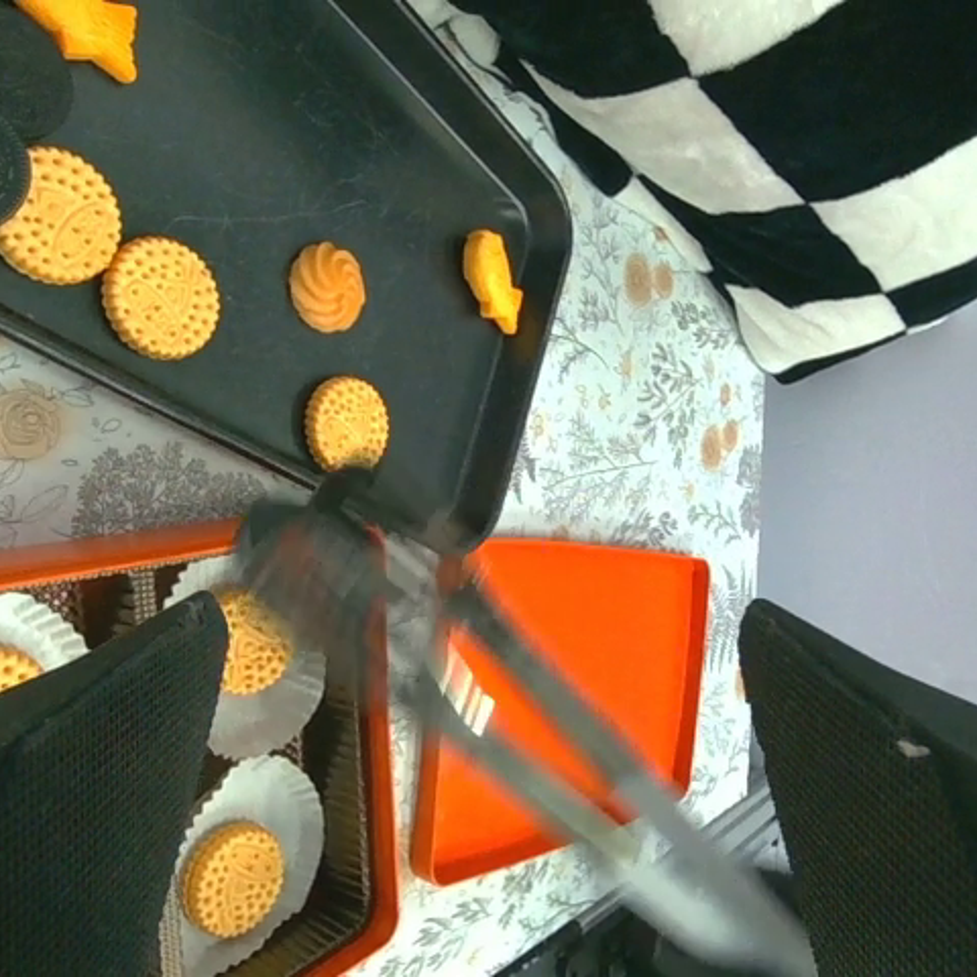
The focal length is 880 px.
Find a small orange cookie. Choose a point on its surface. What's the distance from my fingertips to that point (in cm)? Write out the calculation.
Where the fingertips would meet: pixel (484, 608), depth ≈ 14.9 cm
Small orange cookie: pixel (159, 285), depth ≈ 34.7 cm
Ahead = object depth − fingertip depth = 34.7 − 14.9 = 19.8 cm
Right of the fingertips ≈ -13.2 cm
Down from the fingertips ≈ -10.3 cm
Distance = √(ahead² + right² + down²) = √(19.8² + (-13.2)² + (-10.3)²) = 25.9 cm
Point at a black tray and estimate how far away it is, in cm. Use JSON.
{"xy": [304, 131], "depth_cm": 41.2}
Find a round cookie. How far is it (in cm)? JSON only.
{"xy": [58, 239], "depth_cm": 31.5}
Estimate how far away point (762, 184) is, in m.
0.525
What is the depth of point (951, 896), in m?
0.080
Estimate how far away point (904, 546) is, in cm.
84.6
